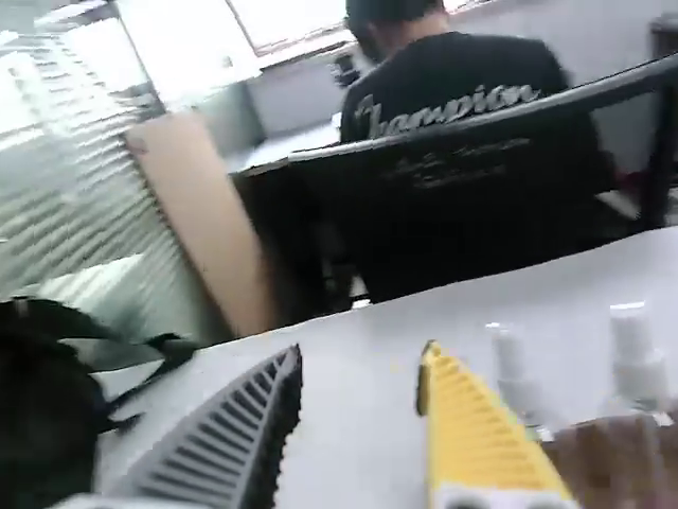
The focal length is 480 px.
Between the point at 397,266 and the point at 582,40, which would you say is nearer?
the point at 397,266

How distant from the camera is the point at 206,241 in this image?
1.103 metres

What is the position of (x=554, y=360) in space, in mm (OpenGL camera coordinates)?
(180, -88, -402)

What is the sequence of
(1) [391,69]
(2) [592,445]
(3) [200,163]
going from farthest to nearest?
1. (3) [200,163]
2. (1) [391,69]
3. (2) [592,445]

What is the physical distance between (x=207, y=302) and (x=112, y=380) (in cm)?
49.9

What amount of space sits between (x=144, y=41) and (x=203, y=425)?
1265mm

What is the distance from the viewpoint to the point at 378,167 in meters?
0.556

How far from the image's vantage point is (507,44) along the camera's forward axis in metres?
0.746

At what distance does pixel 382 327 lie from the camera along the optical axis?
1.681 ft

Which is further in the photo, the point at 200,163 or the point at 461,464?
the point at 200,163

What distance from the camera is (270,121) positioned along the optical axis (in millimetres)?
1945

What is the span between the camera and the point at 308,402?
0.445 meters

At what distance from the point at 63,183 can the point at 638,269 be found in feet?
2.676

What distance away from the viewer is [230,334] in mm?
1094

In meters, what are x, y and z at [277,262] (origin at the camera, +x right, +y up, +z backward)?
(-0.201, -0.024, -1.511)

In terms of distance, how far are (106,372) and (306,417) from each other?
30.5 cm

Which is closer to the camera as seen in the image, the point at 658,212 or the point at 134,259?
the point at 658,212

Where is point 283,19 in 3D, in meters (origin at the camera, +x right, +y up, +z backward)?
(-0.223, 0.920, -1.879)

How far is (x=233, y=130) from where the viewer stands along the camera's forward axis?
1536 mm

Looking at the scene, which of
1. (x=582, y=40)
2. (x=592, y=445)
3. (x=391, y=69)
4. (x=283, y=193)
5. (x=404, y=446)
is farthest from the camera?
(x=582, y=40)

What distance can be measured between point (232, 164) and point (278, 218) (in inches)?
10.58

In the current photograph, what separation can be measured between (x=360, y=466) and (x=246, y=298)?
0.873 meters

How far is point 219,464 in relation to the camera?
8.3 centimetres
